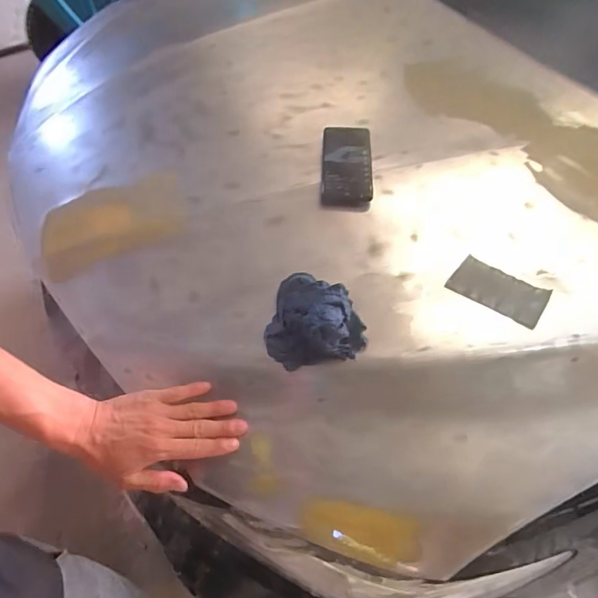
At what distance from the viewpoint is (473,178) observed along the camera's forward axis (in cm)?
68.2

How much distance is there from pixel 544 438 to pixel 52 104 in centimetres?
109.6

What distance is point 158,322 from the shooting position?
22.34 inches

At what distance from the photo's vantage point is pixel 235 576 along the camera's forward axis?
708 mm

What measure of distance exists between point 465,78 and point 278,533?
90.1 centimetres

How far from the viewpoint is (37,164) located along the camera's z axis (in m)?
0.806

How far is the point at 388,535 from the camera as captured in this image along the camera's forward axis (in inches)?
17.38

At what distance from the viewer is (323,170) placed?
68.4cm

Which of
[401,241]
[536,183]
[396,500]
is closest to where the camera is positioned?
[396,500]

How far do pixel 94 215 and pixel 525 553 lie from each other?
0.813 metres

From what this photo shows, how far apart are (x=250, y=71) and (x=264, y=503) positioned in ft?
2.647

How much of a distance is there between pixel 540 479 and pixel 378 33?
960 mm

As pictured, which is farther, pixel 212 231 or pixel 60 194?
pixel 60 194

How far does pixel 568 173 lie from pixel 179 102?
2.265ft

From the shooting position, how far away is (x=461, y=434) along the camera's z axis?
48.1 centimetres

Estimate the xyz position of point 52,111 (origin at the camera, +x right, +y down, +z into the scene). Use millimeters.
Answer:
(-529, -402, 908)

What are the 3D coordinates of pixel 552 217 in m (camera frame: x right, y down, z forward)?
(0.378, -0.120, 0.652)

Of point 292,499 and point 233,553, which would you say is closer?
point 292,499

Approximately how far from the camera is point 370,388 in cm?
50.1

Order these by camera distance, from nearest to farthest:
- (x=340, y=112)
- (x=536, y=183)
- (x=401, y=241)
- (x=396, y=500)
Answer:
1. (x=396, y=500)
2. (x=401, y=241)
3. (x=536, y=183)
4. (x=340, y=112)

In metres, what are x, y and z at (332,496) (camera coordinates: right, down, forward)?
(0.037, 0.220, 0.460)

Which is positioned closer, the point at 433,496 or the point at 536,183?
the point at 433,496

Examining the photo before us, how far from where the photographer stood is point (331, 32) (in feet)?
3.455
